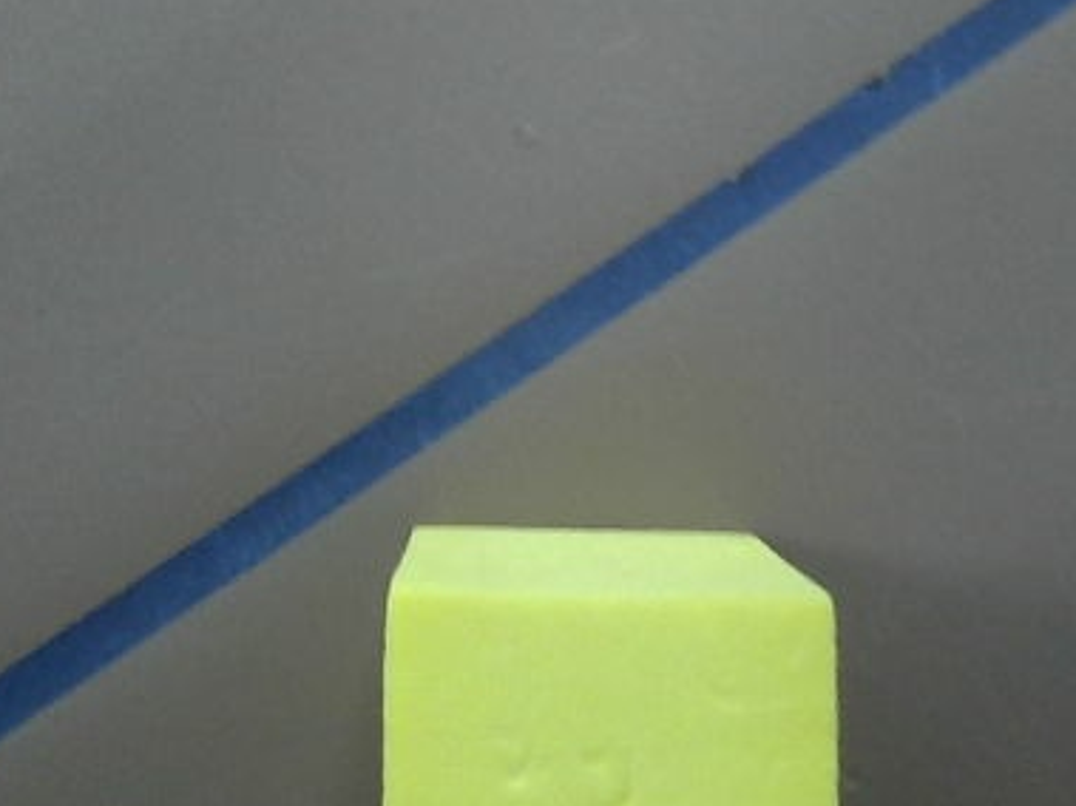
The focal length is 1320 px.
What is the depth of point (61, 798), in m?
0.237
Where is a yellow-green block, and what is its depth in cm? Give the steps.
Location: (611, 696)
Edges: (387, 725), (836, 725)
Span in the image = 836 - 387 = 449 px
True span ≈ 6.1 cm
Distance = focal length * true span / span in the image = 1320 * 6.1 / 449 = 17.9 cm
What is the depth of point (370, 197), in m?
0.245
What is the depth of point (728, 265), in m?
0.244
